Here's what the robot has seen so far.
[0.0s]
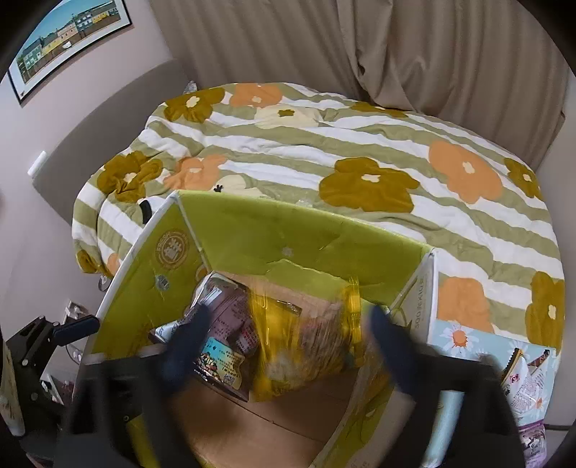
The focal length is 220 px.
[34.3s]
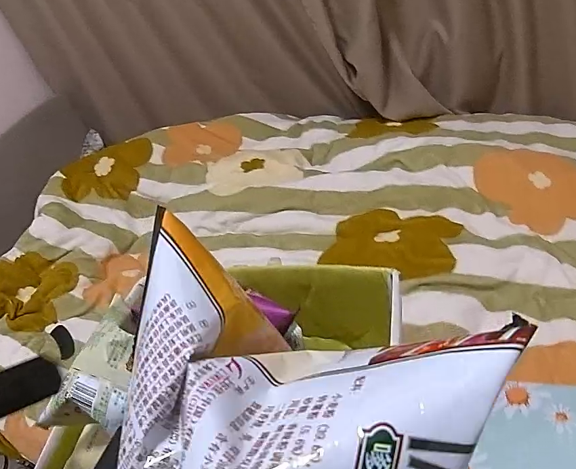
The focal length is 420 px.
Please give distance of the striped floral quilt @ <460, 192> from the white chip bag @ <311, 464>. 0.830 m
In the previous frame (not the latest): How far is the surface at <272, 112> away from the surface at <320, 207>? 0.499 m
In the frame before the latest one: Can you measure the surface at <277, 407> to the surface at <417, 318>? 0.174 m
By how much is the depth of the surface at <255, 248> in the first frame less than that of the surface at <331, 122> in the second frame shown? 0.990 m
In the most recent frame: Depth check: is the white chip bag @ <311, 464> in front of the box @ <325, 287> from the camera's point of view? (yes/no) yes
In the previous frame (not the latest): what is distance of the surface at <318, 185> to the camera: 0.591 m
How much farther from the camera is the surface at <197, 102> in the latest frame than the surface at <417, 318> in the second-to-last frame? 1.216 m
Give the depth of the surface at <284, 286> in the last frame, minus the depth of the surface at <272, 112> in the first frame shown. -0.419 m
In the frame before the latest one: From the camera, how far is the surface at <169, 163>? 0.722 m
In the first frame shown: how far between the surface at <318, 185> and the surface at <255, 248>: 0.417 m
